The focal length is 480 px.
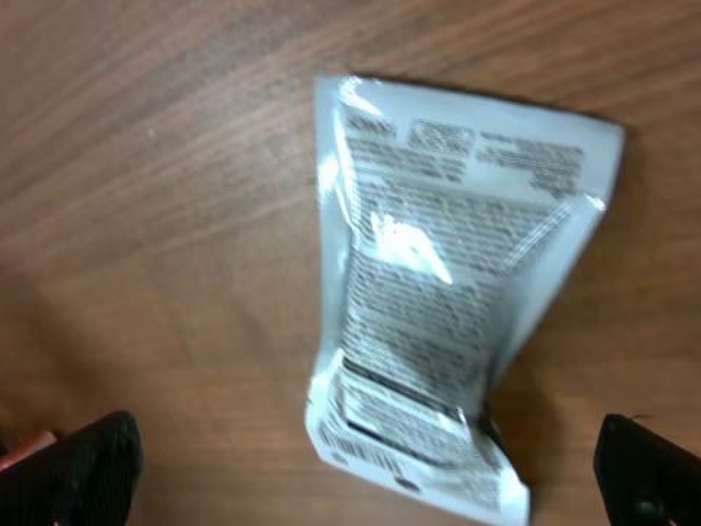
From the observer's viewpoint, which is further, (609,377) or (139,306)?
(139,306)

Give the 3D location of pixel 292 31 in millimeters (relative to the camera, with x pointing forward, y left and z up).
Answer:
(141, 17, 69)

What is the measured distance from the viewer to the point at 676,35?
0.339ft

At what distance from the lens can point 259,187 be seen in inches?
6.47

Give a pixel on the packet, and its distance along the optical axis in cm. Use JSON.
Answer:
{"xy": [446, 278], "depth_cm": 12.4}

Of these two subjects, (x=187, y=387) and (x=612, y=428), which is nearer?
(x=612, y=428)

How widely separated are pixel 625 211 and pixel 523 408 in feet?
0.224

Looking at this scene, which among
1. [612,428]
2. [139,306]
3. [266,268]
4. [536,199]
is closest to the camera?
[612,428]

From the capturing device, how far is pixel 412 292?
0.421 feet

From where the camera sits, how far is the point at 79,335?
236 millimetres

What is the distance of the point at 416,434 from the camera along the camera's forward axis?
0.144 meters

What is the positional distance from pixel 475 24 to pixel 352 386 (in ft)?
0.353

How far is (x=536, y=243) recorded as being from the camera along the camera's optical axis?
0.116 metres

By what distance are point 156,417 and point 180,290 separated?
0.076 m

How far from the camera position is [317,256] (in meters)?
0.163

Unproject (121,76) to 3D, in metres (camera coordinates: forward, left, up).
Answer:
(0.174, 0.083, 0.068)

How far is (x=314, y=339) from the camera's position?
0.573ft

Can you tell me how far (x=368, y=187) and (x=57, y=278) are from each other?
0.178 metres
